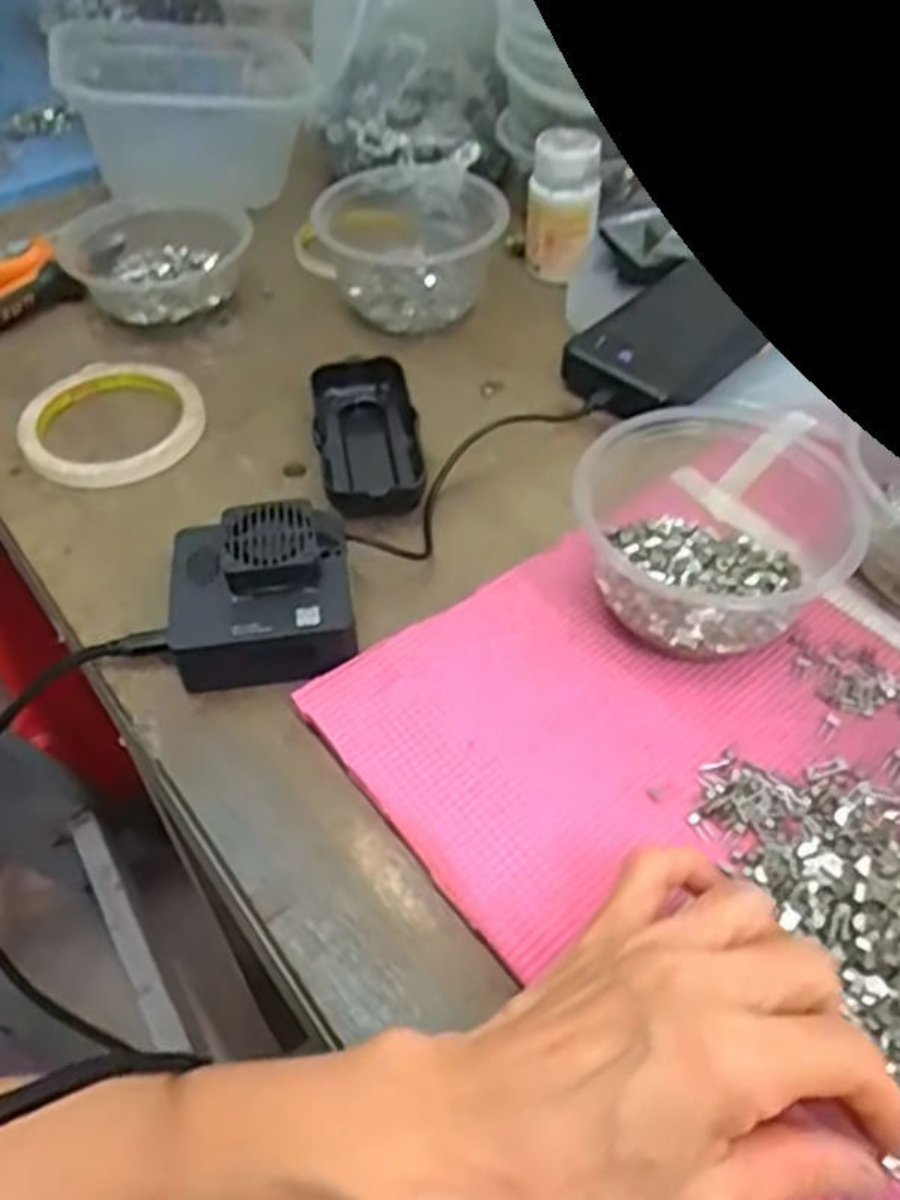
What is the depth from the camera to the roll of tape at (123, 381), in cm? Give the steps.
Edges: (16, 425), (206, 425)
Real span across the view: about 10.6 cm
Apparent span = 206 - 16 = 190 px
Focal length: about 960 px
Depth = focal length * real span / apparent span = 960 * 10.6 / 190 = 53.6 cm
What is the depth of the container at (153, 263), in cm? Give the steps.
Edges: (54, 245), (243, 259)
Real span across the view: about 12.2 cm
Apparent span = sqrt((243 - 54)^2 + (259 - 245)^2) = 190 px
Depth = focal length * real span / apparent span = 960 * 12.2 / 190 = 61.6 cm
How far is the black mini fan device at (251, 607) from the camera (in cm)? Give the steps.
Edges: (262, 502), (262, 686)
Real span across the view: about 8.1 cm
Apparent span = 686 - 502 = 184 px
Depth = focal length * real span / apparent span = 960 * 8.1 / 184 = 42.3 cm
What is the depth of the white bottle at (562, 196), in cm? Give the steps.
Edges: (567, 127), (558, 284)
Real span across the view: about 10.0 cm
Apparent span = sqrt((567 - 558)^2 + (284 - 127)^2) = 157 px
Depth = focal length * real span / apparent span = 960 * 10.0 / 157 = 61.1 cm
